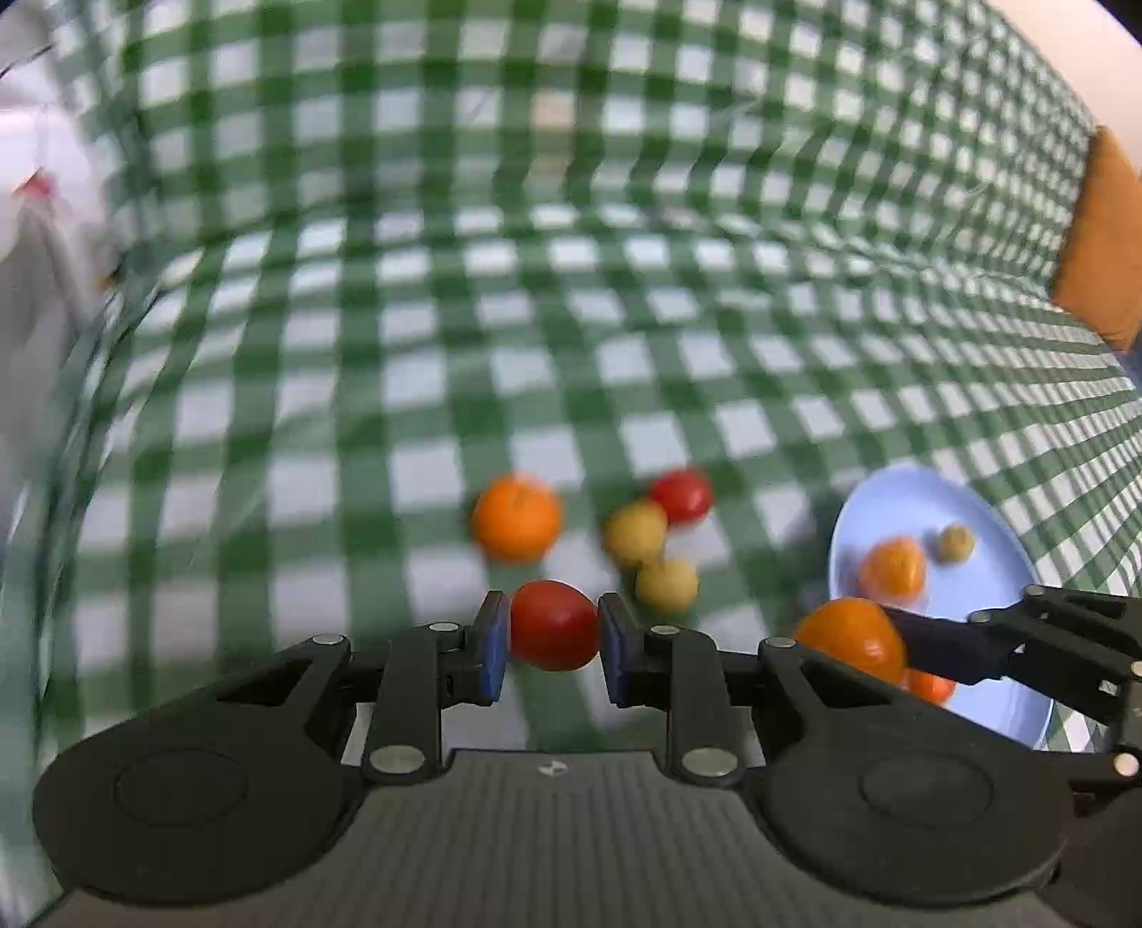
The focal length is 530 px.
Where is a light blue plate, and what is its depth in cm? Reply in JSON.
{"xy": [898, 500], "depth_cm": 27.8}
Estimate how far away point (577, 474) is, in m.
0.27
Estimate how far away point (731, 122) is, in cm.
39.4
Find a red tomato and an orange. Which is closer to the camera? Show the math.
Red tomato: at (553, 617), depth ~ 14.1 cm
Orange: at (517, 517), depth ~ 22.4 cm
Compare the depths: 14.1 < 22.4
Closer: red tomato
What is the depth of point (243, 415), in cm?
24.9
